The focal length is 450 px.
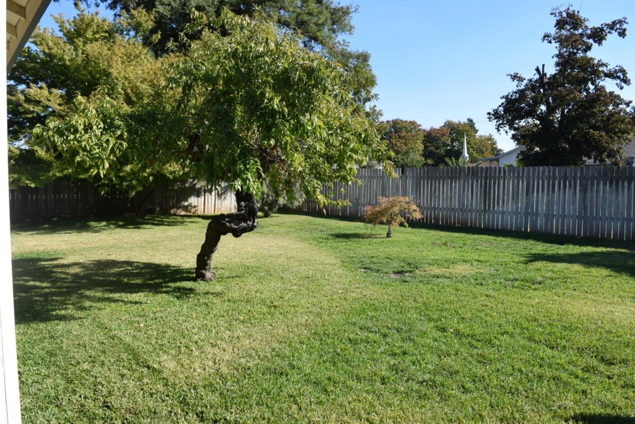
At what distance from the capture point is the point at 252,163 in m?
5.06

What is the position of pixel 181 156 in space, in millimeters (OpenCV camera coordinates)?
(-1956, -797, 6504)

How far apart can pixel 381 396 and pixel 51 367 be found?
2670 millimetres

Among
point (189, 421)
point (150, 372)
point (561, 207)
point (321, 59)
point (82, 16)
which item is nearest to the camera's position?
point (189, 421)

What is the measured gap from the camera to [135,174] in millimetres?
10953

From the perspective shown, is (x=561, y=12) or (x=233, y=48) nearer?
(x=233, y=48)

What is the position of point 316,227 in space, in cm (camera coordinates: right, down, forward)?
(-4, 45, 1359)

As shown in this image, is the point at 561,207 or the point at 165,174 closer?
the point at 561,207

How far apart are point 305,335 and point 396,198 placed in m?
7.28

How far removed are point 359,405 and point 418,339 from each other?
53.1 inches

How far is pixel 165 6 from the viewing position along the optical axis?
17531 mm

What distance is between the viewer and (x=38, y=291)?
611 centimetres

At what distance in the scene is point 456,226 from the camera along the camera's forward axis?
1369 cm

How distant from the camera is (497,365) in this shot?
3.70 metres

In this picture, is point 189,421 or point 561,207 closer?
point 189,421

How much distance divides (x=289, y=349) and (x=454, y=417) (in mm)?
1613

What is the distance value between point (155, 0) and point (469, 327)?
59.5 feet

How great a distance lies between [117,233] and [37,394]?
10.0 metres

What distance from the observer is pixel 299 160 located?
5.66 meters

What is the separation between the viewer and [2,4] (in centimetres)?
173

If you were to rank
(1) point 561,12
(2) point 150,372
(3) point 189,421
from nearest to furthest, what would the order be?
1. (3) point 189,421
2. (2) point 150,372
3. (1) point 561,12

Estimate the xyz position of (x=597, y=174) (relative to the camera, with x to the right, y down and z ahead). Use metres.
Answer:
(6.86, -0.93, 11.05)

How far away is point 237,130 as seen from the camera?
18.6 feet
